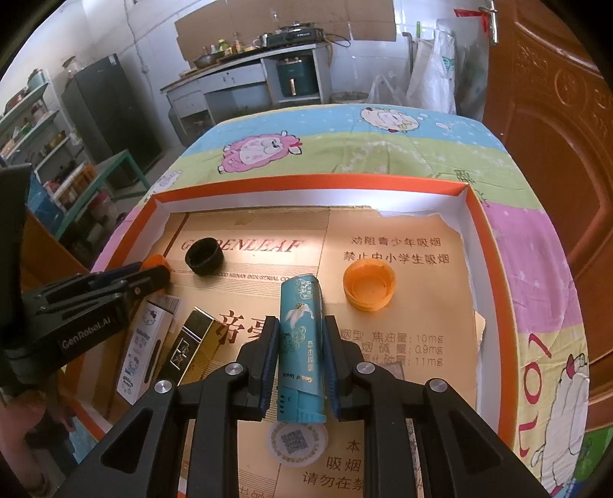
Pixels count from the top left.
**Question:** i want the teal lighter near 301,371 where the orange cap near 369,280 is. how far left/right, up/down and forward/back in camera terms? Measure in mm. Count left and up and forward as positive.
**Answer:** -39, 39, 34

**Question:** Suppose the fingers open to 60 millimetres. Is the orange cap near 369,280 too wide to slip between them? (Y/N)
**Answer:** N.

